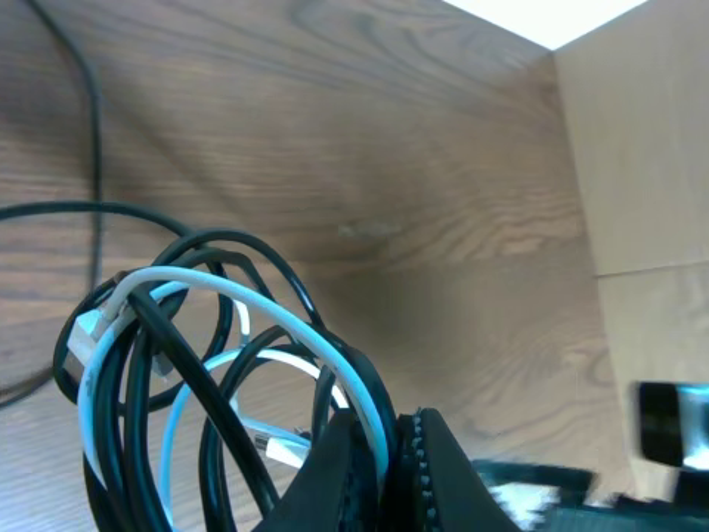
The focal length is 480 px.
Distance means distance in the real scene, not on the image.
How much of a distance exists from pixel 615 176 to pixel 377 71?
1.584 feet

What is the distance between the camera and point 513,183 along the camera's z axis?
67.7 cm

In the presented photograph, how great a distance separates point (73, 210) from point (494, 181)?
500 mm

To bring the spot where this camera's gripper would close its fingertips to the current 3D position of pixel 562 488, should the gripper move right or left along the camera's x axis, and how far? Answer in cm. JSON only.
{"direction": "right", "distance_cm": 10.6}

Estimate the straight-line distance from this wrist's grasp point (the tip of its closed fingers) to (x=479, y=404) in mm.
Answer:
502

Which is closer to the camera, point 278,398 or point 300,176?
point 278,398

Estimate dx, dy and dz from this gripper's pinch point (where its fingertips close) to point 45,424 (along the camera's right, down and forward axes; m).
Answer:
(-0.191, 0.061, 0.204)

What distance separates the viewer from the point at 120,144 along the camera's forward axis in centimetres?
35.0

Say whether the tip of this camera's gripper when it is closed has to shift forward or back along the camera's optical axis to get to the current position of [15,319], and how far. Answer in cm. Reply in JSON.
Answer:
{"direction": "forward", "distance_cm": 20.3}

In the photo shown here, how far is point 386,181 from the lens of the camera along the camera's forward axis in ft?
1.685

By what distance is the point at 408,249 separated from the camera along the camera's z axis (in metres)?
0.520

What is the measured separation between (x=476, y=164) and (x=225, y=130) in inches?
13.65

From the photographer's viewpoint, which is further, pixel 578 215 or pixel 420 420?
pixel 578 215

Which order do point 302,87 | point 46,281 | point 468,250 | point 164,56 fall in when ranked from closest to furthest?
point 46,281
point 164,56
point 302,87
point 468,250

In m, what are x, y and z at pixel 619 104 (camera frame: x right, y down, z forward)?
(0.436, -0.266, 0.755)

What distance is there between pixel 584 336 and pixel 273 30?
63.6 cm

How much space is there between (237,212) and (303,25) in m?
0.209

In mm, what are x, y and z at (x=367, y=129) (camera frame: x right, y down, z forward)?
(14, -144, 507)

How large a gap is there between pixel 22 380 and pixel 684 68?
2.855 ft

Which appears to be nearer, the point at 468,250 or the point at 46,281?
the point at 46,281

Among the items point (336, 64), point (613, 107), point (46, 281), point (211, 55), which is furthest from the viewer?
point (613, 107)

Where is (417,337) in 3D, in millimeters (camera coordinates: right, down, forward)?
(68, 76, 509)

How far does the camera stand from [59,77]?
33.3 centimetres

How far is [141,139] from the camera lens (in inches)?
14.18

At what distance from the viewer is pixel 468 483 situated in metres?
0.063

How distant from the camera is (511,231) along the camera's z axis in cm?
65.7

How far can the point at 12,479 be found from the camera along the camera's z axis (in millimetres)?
286
